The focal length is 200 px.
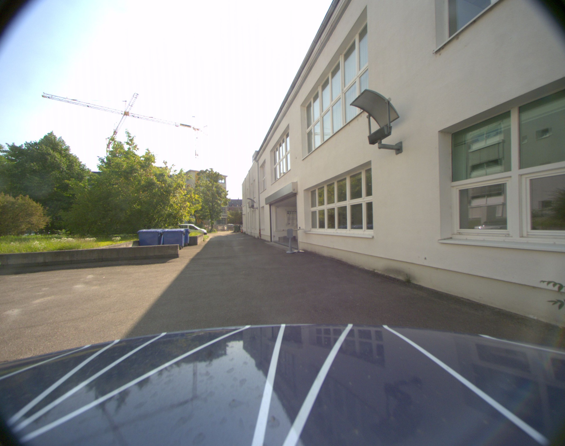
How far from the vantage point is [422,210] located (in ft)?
13.4

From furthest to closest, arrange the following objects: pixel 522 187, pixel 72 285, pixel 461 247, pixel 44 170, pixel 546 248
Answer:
pixel 44 170 > pixel 72 285 > pixel 461 247 > pixel 522 187 > pixel 546 248

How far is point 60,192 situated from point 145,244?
27.1 m

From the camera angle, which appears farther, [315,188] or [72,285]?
[315,188]

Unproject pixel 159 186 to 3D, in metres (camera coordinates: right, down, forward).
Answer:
(-10.18, -3.14, 16.31)

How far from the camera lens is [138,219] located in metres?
15.3

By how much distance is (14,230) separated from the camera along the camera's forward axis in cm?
1315

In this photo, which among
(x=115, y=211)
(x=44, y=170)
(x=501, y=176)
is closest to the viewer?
(x=501, y=176)

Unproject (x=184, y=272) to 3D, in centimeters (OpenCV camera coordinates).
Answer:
(-349, 166, 697)

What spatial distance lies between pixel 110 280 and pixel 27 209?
14592 mm

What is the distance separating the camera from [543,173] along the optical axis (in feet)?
8.98

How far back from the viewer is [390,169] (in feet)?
15.8

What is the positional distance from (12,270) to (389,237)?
12465 mm

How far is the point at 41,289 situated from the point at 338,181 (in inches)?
380

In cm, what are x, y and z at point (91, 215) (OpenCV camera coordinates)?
(-1347, -65, 1394)

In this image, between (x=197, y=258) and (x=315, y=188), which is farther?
(x=197, y=258)

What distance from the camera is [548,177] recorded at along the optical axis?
2.67 metres

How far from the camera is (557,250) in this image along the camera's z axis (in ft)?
8.79

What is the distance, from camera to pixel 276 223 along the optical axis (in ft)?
55.6

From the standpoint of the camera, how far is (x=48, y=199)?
23317mm

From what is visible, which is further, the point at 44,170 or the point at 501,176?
the point at 44,170

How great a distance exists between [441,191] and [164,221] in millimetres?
18988

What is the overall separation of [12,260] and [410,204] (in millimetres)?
12756
